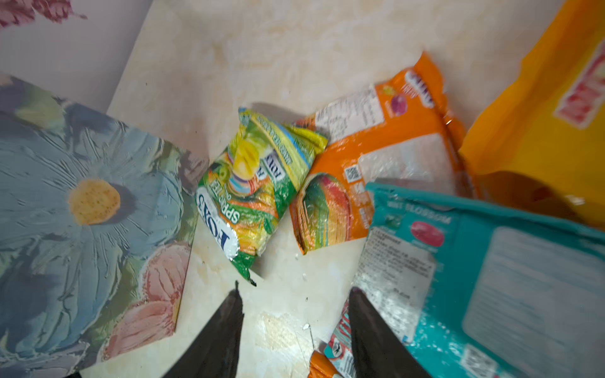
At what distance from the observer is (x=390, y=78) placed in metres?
0.210

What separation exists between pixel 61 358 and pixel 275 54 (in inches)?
13.89

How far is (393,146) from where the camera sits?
162mm

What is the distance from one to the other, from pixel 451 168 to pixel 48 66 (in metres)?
0.726

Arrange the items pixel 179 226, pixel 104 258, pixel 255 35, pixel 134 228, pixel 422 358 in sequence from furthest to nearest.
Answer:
pixel 255 35, pixel 179 226, pixel 134 228, pixel 104 258, pixel 422 358

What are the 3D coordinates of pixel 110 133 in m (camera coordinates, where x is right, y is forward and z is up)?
(-0.170, 0.197, 0.040)

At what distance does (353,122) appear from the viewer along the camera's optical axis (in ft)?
0.599

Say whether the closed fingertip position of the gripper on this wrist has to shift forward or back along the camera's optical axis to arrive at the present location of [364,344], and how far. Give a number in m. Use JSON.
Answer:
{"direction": "back", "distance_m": 0.018}

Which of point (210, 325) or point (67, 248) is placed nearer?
point (210, 325)

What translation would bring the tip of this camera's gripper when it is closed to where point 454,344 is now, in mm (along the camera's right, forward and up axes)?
(89, 21, -34)

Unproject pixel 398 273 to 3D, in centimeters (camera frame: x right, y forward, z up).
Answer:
(6.8, 13.8, -5.7)

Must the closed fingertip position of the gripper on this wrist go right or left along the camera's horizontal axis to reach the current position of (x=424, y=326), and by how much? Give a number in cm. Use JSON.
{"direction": "right", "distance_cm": 7.9}

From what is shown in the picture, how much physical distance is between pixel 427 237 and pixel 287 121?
18.3cm

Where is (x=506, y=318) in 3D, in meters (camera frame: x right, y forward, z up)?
(0.106, 0.106, -0.065)

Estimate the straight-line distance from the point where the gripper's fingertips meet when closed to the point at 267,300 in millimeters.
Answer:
140

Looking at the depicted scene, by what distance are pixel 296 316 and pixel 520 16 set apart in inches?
12.12

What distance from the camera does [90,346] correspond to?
0.182 metres

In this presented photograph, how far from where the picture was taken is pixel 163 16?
18.43 inches

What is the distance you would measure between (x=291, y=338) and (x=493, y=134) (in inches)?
8.46

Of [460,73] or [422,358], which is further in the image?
[460,73]

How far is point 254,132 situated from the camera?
219 mm

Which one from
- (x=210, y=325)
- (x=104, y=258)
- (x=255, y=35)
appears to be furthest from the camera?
(x=255, y=35)

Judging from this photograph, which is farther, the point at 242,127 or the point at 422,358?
the point at 242,127

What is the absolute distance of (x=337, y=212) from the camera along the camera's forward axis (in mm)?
183

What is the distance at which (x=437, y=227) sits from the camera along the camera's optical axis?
128 millimetres

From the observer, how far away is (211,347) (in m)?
0.064

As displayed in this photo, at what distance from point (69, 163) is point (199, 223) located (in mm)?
141
